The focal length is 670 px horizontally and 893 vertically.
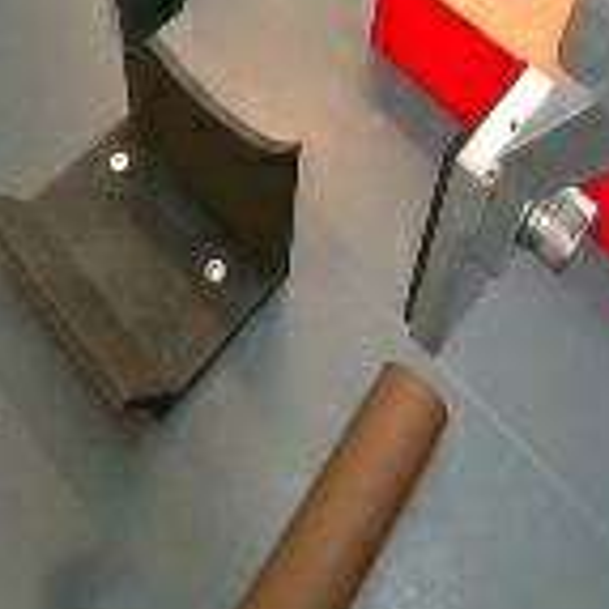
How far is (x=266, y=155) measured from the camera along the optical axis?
0.293 meters

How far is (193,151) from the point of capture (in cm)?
33.7

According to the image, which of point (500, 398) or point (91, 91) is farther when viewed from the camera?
point (91, 91)

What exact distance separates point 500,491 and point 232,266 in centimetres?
14.9

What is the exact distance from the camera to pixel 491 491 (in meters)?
0.307

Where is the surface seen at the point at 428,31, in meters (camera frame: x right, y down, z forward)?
(0.071, -0.119, 0.387)

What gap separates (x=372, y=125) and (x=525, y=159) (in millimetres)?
299

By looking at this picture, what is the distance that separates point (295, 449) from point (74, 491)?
0.100 m

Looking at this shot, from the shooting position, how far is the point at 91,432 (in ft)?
0.984

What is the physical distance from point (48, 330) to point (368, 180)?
0.182m

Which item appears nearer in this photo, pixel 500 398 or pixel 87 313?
pixel 87 313

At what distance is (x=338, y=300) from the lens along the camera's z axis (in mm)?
341

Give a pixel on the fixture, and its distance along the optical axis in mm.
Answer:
(142,257), 332 mm

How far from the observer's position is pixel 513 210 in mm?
108

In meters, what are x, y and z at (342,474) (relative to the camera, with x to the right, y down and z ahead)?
(0.015, 0.053, 0.280)

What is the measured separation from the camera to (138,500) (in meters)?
0.289

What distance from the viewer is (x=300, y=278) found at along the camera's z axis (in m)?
0.345

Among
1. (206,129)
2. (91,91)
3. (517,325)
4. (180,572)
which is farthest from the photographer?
(91,91)
